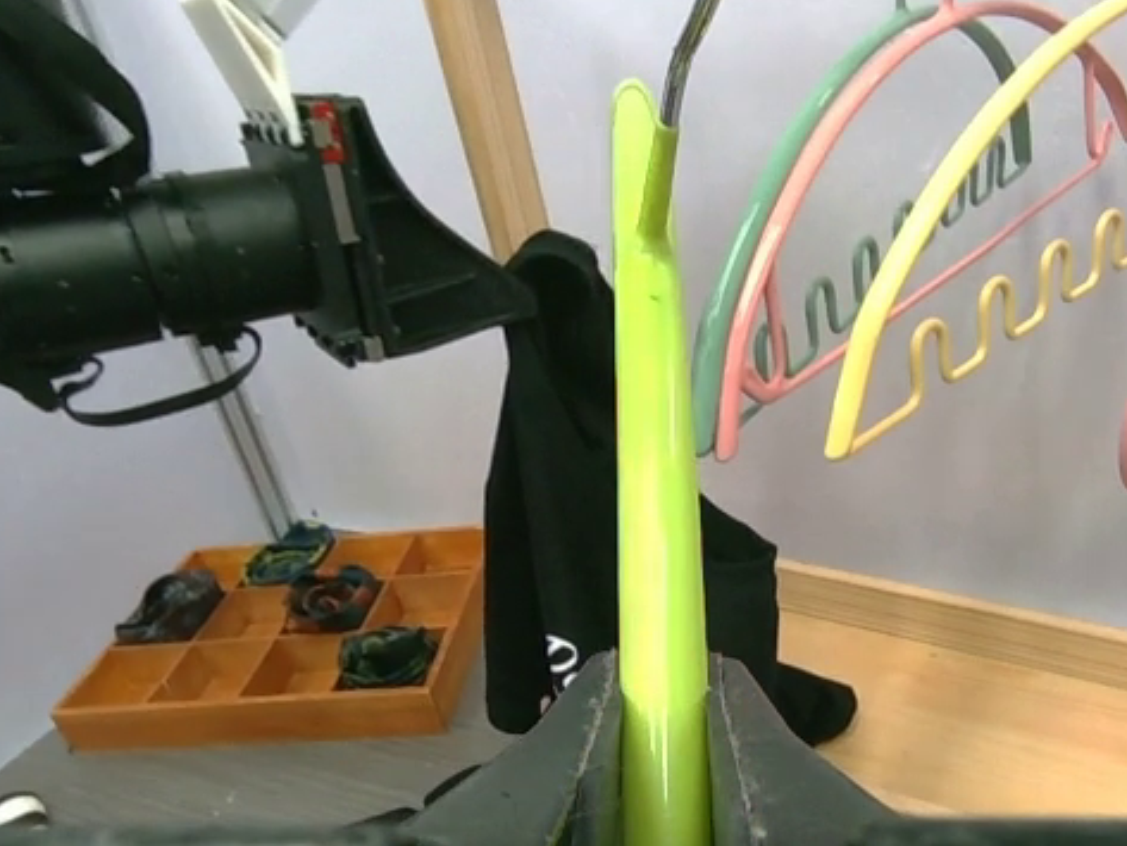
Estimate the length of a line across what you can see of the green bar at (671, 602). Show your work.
Physical span ~ 1.1 cm
Edges: (621, 603), (702, 602)
Span in pixels = sqrt((702 - 621)**2 + (603 - 602)**2) = 81 px
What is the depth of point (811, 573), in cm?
82.7
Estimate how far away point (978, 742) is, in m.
0.699
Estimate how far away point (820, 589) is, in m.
0.829
